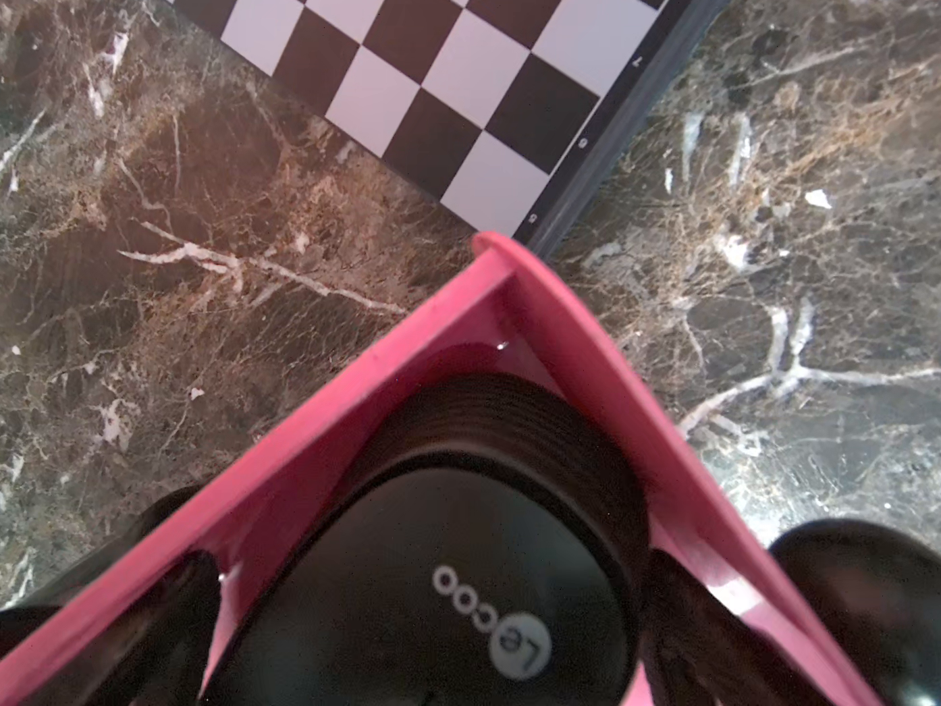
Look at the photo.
Please find the distance between the chessboard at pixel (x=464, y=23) and the gripper's fingertips. (in inches)
6.2 inches.
